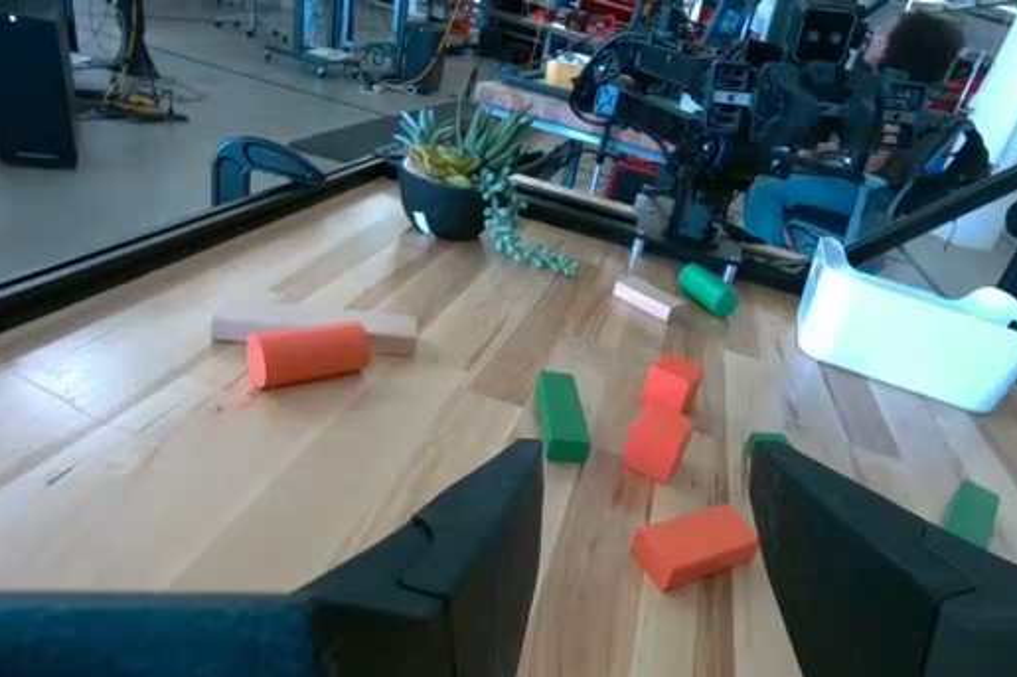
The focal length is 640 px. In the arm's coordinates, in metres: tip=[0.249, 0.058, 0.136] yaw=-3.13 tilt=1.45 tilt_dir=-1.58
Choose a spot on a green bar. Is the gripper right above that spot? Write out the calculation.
Green bar: pixel (563, 425)
Going straight down, the gripper lands: below the picture
Offset right in the picture ≈ -0.001 m
Offset up in the picture ≈ 0.228 m
Picture right, in the arm's axes = (cos(yaw), sin(yaw)) = (cos(-3.13), sin(-3.13)) = (-1.000, -0.012)
Picture up, in the arm's axes = (-sin(yaw), cos(yaw)) = (0.012, -1.000)
Move = offset right · picture right + offset up · picture up = -0.001 · (-1.000, -0.012) + 0.228 · (0.012, -1.000) = (0.004, -0.228) m
New position = tip + move = (0.249, 0.058) + (0.004, -0.228) = (0.253, -0.170) m
Distance to move = √(0.004² + (-0.228)²) = 0.228 m
Lined up (within 0.02 m)? 0.228 ≥ 0.02, so no
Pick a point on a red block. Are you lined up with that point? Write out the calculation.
Red block: pixel (690, 545)
Going straight down, the gripper lands: below the picture
Offset right in the picture ≈ 0.066 m
Offset up in the picture ≈ 0.146 m
Picture right, in the arm's axes = (cos(yaw), sin(yaw)) = (cos(-3.13), sin(-3.13)) = (-1.000, -0.012)
Picture up, in the arm's axes = (-sin(yaw), cos(yaw)) = (0.012, -1.000)
Move = offset right · picture right + offset up · picture up = 0.066 · (-1.000, -0.012) + 0.146 · (0.012, -1.000) = (-0.064, -0.147) m
New position = tip + move = (0.249, 0.058) + (-0.064, -0.147) = (0.185, -0.089) m
Distance to move = √((-0.064)² + (-0.147)²) = 0.160 m
Lined up (within 0.02 m)? 0.160 ≥ 0.02, so no
